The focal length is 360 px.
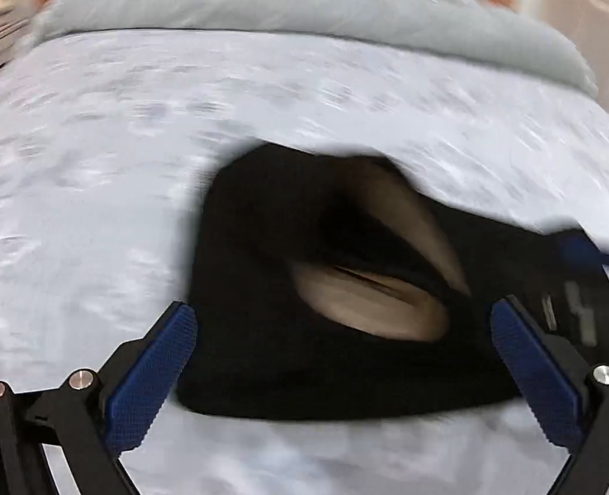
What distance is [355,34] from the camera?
809mm

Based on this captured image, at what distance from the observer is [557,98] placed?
727mm

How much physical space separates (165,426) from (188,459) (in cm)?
2.7

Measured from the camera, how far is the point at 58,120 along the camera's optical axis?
450 millimetres

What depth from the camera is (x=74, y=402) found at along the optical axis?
65mm

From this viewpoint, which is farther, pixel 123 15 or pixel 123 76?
pixel 123 15

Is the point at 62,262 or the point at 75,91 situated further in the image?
the point at 75,91

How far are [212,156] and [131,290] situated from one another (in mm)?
201

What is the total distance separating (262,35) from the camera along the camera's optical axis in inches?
31.01

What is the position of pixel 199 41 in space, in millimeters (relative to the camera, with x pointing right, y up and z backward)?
(-261, 474, -733)

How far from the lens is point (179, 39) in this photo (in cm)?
74.2

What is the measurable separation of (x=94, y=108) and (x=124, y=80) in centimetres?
11.5

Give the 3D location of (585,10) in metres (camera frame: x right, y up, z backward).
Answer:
(1.563, 1.275, -1.244)

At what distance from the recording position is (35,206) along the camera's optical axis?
0.324 meters

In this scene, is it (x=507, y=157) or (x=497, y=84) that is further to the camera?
(x=497, y=84)

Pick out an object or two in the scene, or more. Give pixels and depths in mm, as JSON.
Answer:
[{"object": "pale patterned bedspread", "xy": [49, 195], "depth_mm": 339}, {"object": "rolled grey duvet", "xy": [285, 6], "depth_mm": 782}]

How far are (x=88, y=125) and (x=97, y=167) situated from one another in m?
0.122

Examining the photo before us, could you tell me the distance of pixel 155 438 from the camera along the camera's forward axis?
200 millimetres
